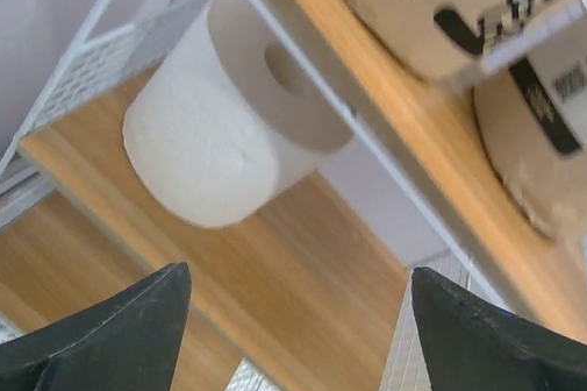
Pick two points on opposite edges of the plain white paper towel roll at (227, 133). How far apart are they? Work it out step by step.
Actual span ≈ 9.9 cm
Opposite edges: (167, 57), (276, 195)
Apparent span = sqrt((276 - 167)^2 + (195 - 57)^2) = 176 px
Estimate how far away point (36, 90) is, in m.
0.403
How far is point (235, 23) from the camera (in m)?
0.238
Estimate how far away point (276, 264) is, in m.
0.332
